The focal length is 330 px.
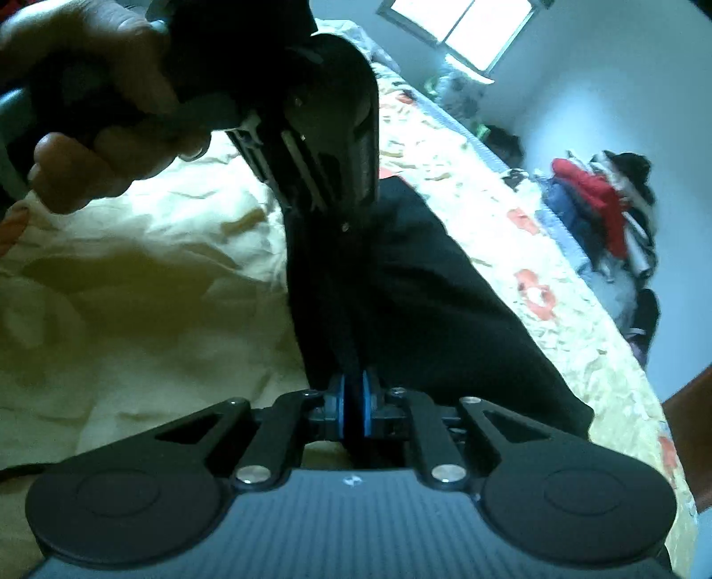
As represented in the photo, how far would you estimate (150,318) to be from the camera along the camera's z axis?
0.428 feet

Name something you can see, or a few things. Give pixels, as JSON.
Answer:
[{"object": "bright rectangular window", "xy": [463, 31]}]

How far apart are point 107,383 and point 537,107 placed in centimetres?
336.0

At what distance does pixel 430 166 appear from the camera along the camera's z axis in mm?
523

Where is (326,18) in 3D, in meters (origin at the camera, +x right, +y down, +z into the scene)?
(-0.178, -1.838, 1.600)

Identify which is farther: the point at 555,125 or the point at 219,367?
the point at 555,125

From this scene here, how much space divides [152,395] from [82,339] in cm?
4.3

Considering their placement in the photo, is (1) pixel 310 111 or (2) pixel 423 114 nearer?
(1) pixel 310 111

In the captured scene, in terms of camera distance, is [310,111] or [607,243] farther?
[607,243]

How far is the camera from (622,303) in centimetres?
146.9

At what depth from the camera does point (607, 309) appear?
1475 millimetres

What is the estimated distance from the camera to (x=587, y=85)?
6.092 feet

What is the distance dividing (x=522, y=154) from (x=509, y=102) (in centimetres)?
51.0

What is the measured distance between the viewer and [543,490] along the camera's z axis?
0.046 m

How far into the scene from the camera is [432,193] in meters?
0.428

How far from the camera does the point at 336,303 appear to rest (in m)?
0.169

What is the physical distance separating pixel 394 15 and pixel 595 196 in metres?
1.775

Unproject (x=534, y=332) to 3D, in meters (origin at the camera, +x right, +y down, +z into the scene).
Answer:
(0.193, 0.036, 0.317)
